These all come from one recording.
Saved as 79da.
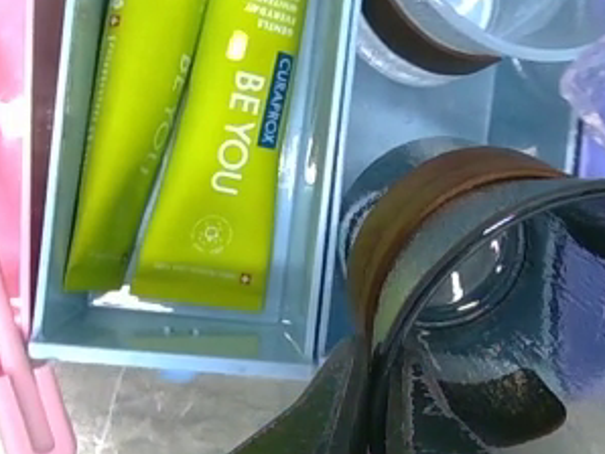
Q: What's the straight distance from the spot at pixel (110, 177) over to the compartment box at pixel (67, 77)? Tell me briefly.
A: The distance is about 0.038m.
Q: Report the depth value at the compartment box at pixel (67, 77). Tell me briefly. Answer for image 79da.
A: 0.222m from the camera.
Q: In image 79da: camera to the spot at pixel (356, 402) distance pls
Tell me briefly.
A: It's roughly 0.109m from the lens.
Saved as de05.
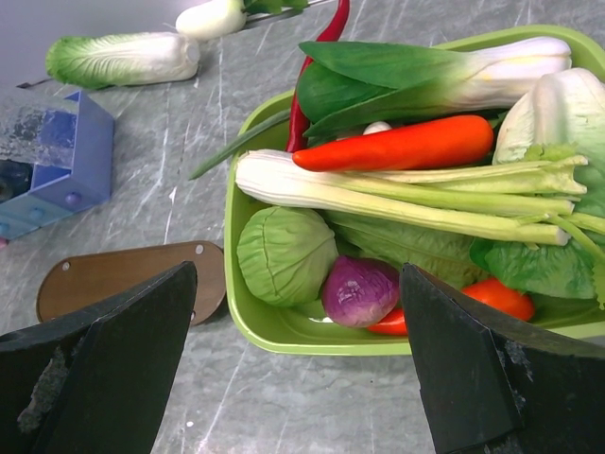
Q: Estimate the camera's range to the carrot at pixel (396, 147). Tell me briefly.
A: The depth is 0.310m.
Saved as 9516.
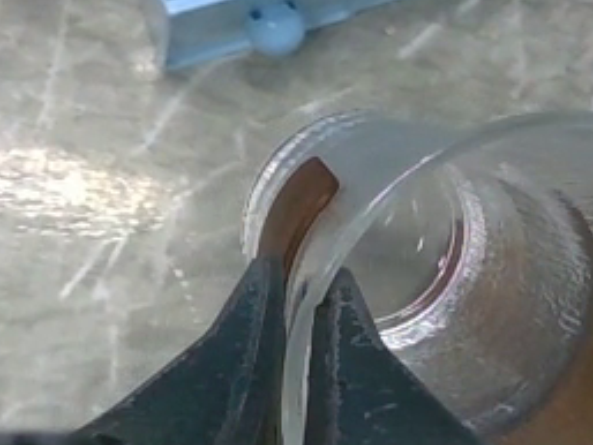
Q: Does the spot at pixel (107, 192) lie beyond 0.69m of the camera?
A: no
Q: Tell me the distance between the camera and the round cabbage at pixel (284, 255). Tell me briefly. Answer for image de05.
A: Its depth is about 0.324m.
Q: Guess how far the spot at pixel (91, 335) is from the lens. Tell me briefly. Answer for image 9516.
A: Close to 0.310m.
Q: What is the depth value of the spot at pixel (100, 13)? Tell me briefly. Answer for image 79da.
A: That's 0.257m.
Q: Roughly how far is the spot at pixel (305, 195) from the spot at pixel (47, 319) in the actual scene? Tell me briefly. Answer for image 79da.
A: They're about 0.102m apart.
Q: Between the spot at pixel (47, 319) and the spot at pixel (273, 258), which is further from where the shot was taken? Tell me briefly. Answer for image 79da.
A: The spot at pixel (273, 258) is deeper.
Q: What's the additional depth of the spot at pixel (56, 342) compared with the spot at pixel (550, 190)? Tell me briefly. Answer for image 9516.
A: 0.125m behind.
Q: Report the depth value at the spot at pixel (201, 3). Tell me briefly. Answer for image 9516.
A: It's 0.248m away.
